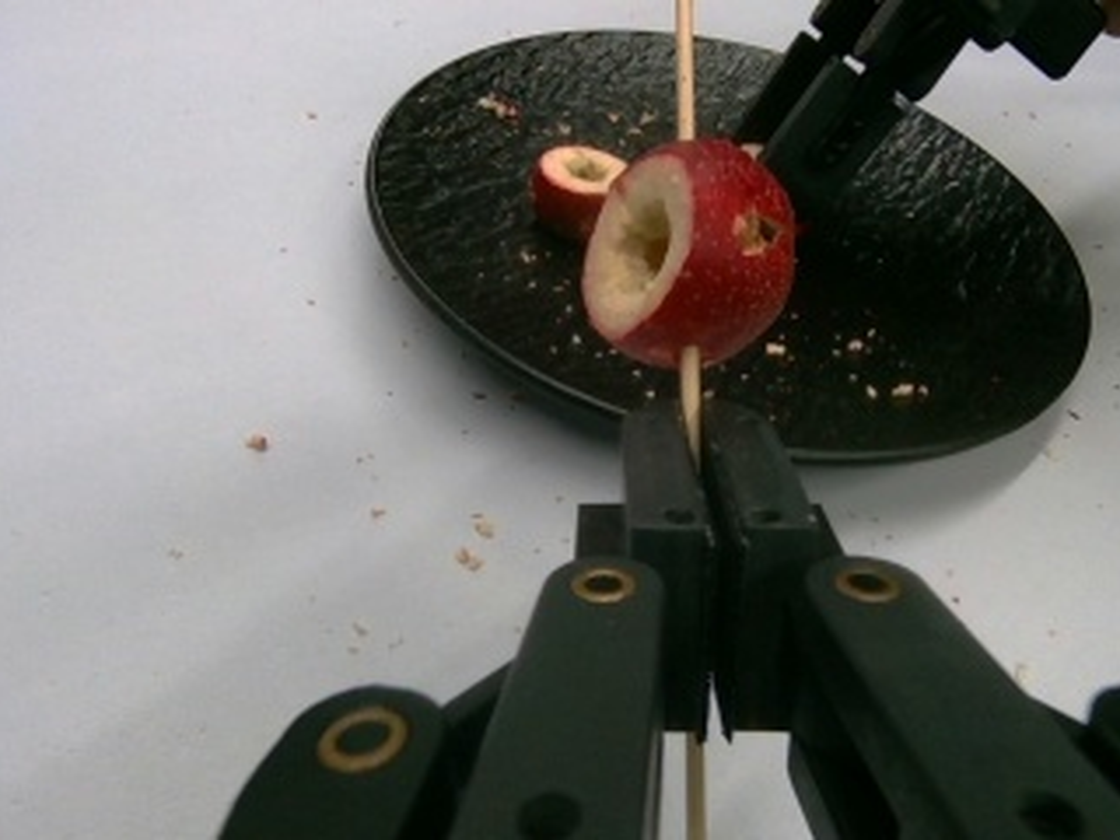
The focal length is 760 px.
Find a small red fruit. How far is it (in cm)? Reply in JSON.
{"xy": [687, 271], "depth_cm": 8.5}
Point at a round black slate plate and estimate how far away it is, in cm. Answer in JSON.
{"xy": [918, 351], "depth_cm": 20.0}
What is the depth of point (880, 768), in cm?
5.6
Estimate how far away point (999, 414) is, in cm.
17.6
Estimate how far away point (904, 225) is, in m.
0.246
